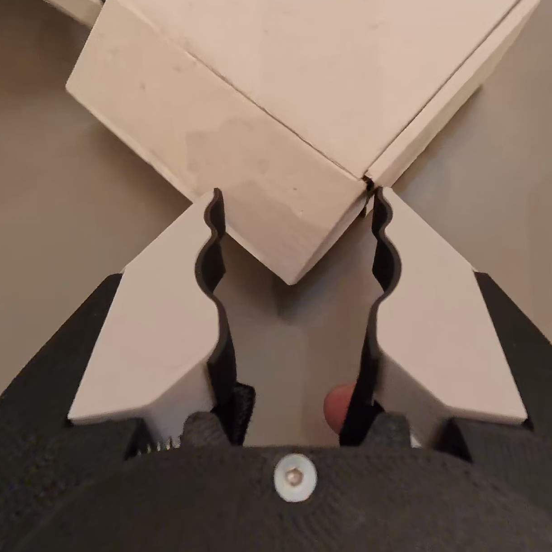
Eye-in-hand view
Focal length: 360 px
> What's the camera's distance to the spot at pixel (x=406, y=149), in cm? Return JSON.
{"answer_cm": 12.8}
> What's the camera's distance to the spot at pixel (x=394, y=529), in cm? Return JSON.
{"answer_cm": 4.9}
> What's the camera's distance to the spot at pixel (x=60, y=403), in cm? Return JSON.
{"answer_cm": 6.8}
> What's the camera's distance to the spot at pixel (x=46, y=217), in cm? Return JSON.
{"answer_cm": 20.5}
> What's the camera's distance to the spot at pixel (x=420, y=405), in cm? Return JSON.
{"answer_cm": 6.7}
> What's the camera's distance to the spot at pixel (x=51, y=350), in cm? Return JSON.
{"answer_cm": 7.7}
